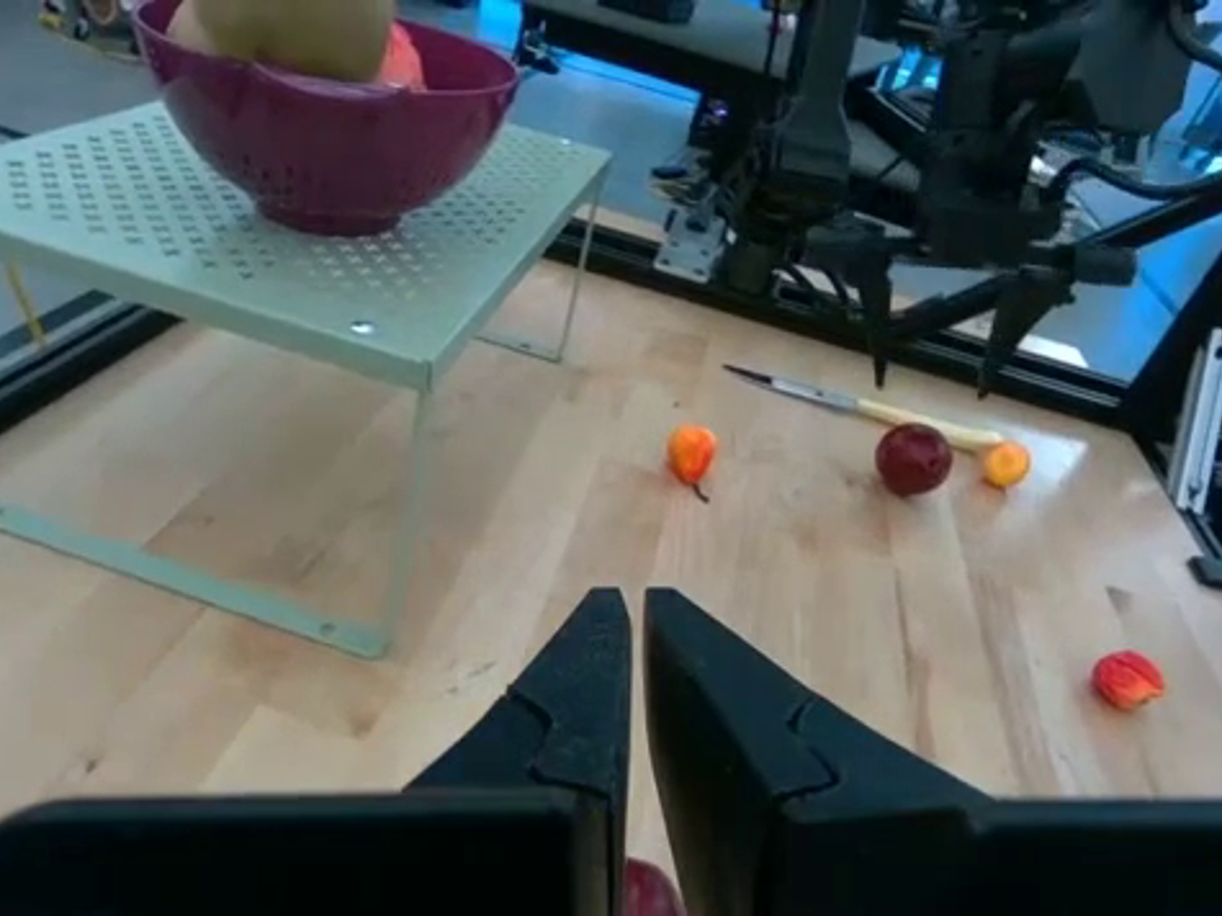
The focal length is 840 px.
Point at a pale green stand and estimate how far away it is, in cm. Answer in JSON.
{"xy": [91, 201], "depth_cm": 33.3}
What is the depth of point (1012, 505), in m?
0.584
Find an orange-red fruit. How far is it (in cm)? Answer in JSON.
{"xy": [1125, 677], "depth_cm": 43.4}
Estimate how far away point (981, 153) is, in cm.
46.3
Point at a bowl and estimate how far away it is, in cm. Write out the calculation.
Location: (343, 153)
Endpoints: (167, 110), (490, 139)
Apparent span = sqrt((490 - 167)**2 + (139 - 110)**2) = 324 px
Actual span ~ 12.1 cm
Depth = focal length * actual span / apparent span = 840 * 12.1 / 324 = 31.4 cm
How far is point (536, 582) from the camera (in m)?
0.430
